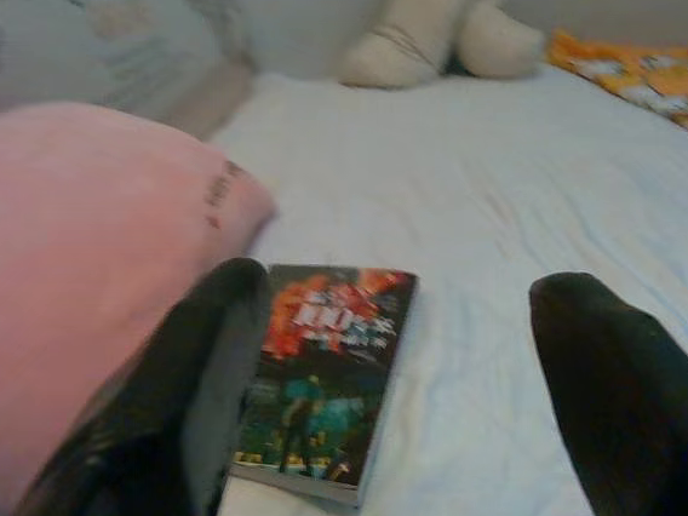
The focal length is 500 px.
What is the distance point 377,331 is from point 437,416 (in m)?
0.081

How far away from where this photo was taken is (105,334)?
285 mm

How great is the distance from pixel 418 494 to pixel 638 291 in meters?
0.279

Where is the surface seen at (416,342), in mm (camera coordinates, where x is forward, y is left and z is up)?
(385, -57, -66)

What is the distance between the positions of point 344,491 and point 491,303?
0.211 m

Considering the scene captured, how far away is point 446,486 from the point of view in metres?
0.290

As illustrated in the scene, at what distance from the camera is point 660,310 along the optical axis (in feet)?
1.313

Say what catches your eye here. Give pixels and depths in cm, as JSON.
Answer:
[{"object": "dark-covered book", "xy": [327, 377], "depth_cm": 34.6}]

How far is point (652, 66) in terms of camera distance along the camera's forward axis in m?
1.092

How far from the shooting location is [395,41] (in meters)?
1.116

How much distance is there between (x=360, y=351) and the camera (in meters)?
0.365

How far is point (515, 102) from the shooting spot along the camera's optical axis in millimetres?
950

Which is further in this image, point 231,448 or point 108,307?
point 108,307

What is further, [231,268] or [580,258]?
[580,258]

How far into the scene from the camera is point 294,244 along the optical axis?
0.525 metres

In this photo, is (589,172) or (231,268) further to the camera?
(589,172)

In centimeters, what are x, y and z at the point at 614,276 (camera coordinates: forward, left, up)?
(44.5, -25.0, -1.8)

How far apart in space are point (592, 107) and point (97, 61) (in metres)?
0.821
